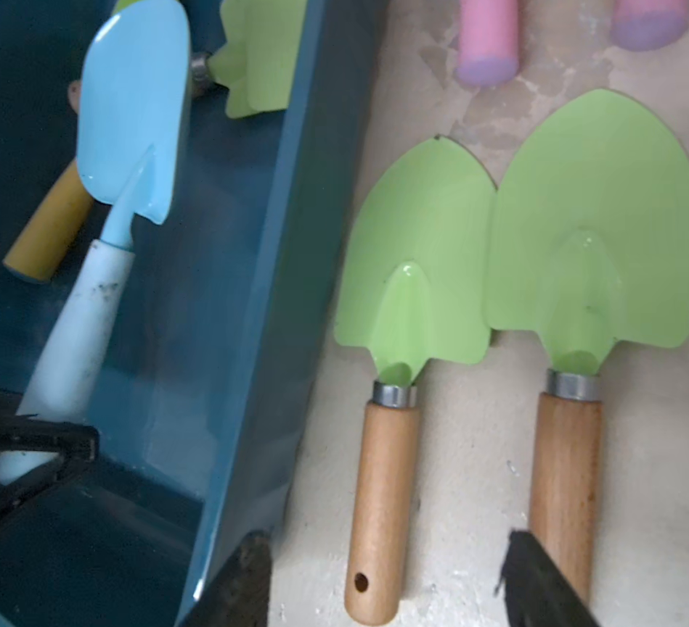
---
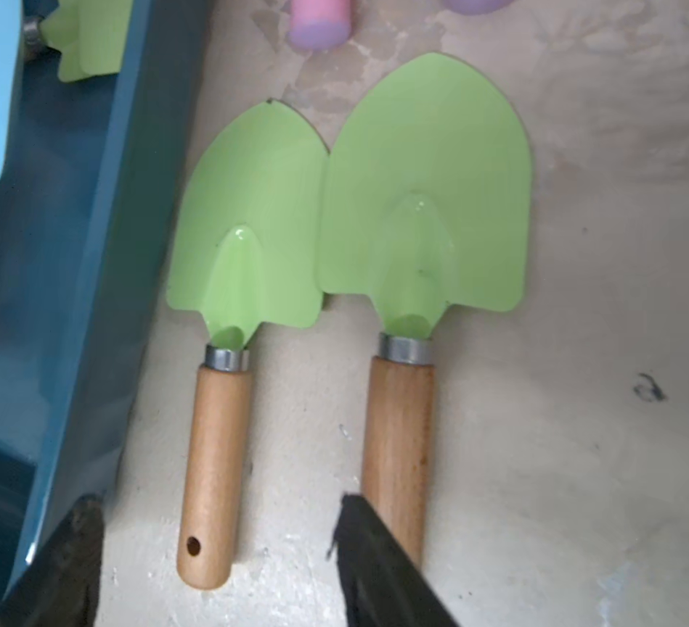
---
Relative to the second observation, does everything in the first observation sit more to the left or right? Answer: right
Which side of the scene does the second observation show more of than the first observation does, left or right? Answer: right
